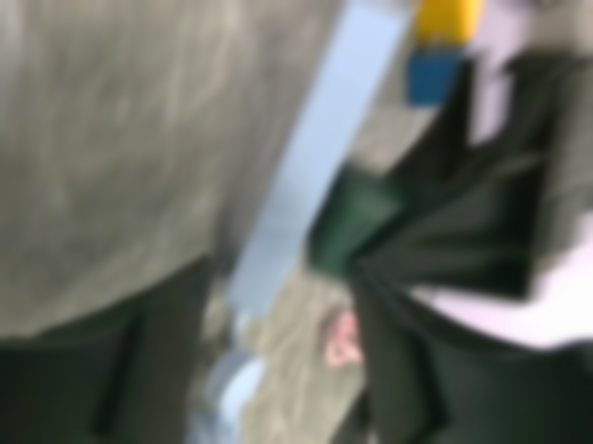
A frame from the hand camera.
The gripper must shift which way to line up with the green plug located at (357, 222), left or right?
right
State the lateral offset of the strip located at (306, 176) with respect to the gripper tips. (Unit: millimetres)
10 millimetres right
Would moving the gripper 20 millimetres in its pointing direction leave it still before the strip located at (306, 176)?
yes
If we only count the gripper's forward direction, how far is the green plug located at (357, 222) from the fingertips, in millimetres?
30 millimetres
